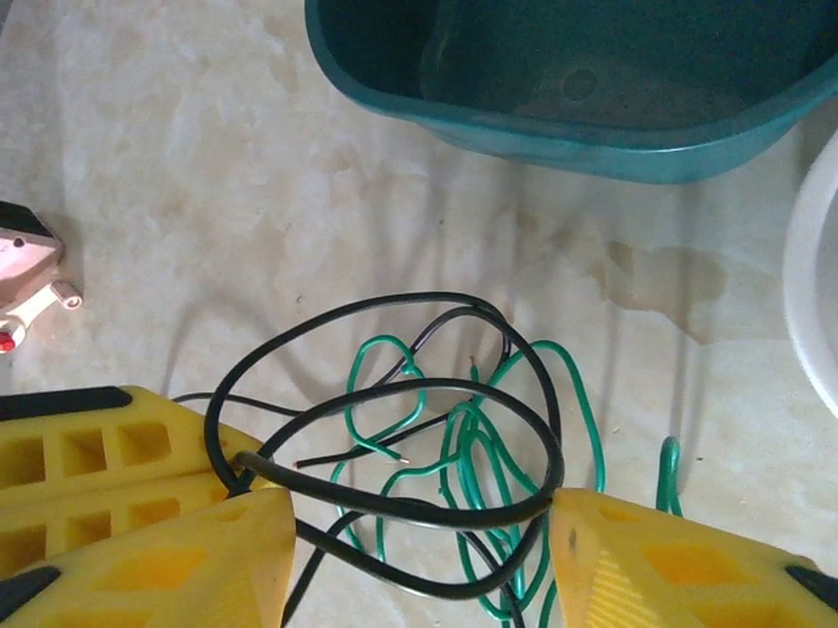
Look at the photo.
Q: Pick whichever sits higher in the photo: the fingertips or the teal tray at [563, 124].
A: In the photo, the teal tray at [563, 124] appears higher than the fingertips.
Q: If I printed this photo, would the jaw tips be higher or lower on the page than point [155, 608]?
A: The jaw tips are higher in the photo.
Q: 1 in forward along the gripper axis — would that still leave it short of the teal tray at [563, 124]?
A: yes
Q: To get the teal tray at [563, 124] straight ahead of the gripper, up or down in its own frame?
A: Go up.
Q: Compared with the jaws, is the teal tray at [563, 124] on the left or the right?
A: That's right.
